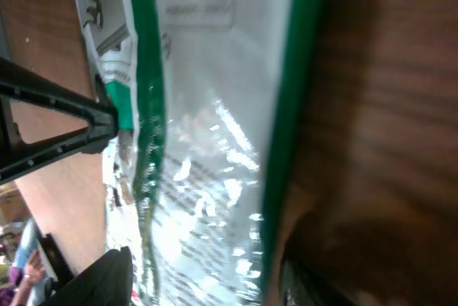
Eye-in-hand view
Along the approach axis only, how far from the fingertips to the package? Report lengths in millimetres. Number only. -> 20
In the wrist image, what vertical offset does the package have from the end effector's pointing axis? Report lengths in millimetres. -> up: 62
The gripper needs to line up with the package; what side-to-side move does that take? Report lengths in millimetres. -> right: 2
